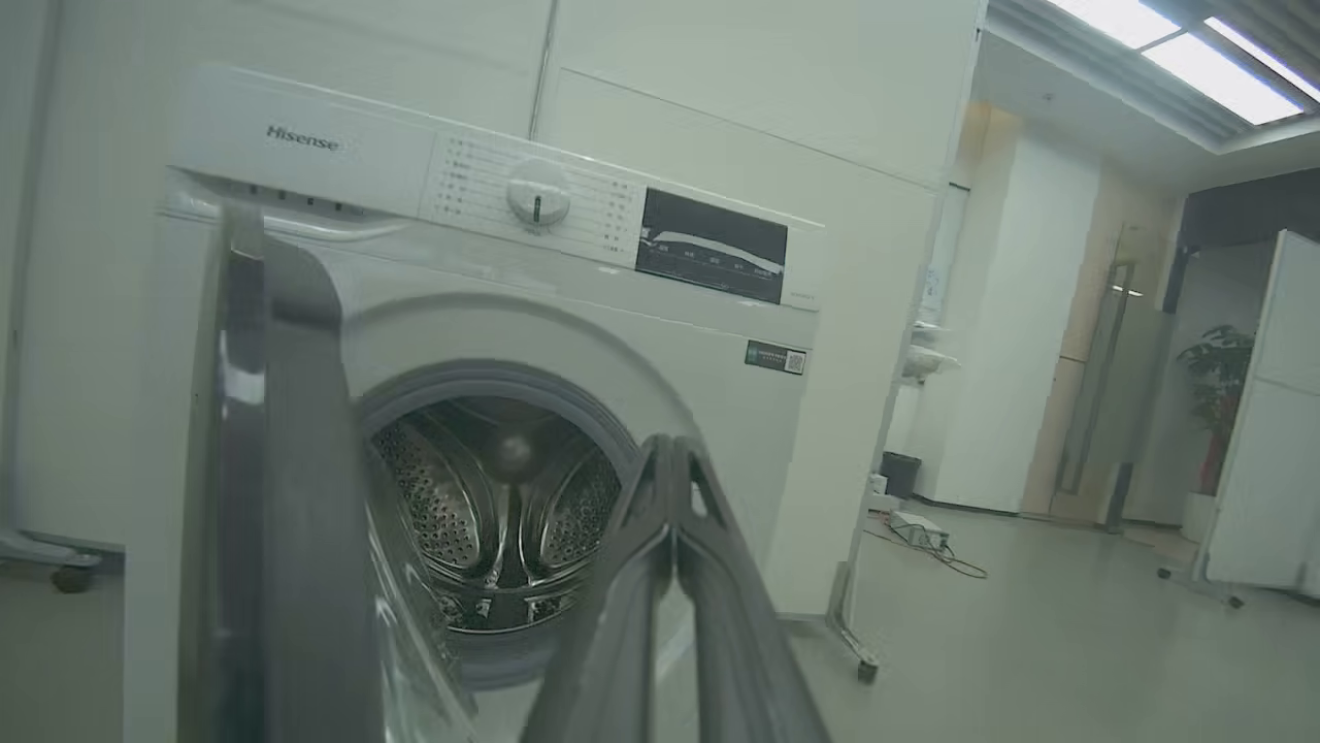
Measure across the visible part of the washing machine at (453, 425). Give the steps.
True size ≈ 55.9 cm
Edge pixels: (144, 352), (779, 503)
Size in pixels = √((779 - 144)² + (503 - 352)²) = 653 px
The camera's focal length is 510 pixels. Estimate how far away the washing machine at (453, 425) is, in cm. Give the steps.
Depth = focal length · true size / size in pixels = 510 · 55.9 / 653 = 43.7 cm
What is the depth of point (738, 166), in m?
1.057
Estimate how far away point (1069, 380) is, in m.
3.368
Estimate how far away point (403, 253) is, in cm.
42.5
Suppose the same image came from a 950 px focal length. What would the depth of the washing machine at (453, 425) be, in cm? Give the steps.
Depth = focal length · true size / size in pixels = 950 · 55.9 / 653 = 81.3 cm
